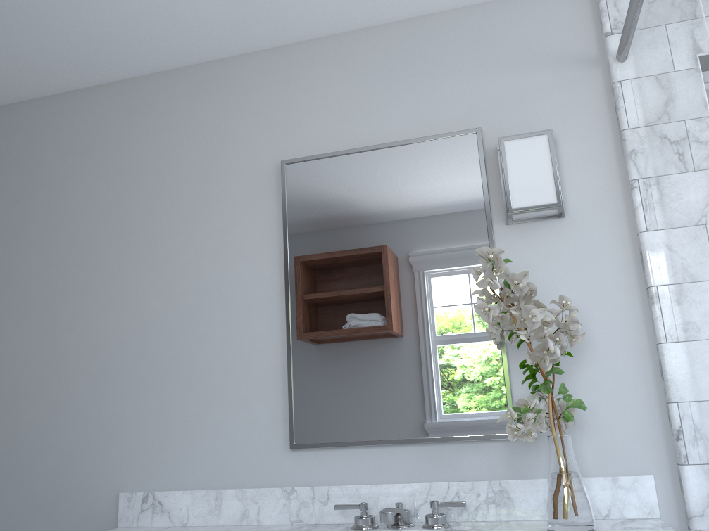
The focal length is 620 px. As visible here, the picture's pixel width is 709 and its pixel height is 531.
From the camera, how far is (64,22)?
83.8 inches

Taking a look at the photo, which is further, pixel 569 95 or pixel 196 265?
pixel 196 265

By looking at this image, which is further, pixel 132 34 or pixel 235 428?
pixel 132 34

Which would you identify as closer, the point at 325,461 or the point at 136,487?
the point at 325,461

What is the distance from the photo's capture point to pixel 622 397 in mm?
1769

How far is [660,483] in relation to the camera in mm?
1698

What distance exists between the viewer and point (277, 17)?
7.10 ft

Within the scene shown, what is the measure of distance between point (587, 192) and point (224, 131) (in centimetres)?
129

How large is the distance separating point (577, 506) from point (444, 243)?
2.74 ft

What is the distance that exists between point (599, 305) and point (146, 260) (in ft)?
5.08

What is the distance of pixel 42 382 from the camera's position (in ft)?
7.48

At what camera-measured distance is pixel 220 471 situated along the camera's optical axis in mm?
2032

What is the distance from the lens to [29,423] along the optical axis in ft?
7.41

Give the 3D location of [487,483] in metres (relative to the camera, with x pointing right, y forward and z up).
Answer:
(0.38, 1.79, -0.63)

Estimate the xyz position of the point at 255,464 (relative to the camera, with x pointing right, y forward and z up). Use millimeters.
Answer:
(-319, 2005, -640)

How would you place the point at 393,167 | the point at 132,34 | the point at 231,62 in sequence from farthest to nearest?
the point at 231,62
the point at 132,34
the point at 393,167

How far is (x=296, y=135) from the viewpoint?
7.32ft

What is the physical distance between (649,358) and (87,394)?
6.08 feet

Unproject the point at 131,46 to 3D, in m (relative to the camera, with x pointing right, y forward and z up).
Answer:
(-0.82, 2.28, 0.80)

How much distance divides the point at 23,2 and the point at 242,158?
0.85 meters

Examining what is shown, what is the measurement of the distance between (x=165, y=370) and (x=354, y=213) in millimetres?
852

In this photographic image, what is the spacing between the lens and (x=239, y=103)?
2.32 metres

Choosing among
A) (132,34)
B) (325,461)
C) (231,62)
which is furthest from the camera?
(231,62)
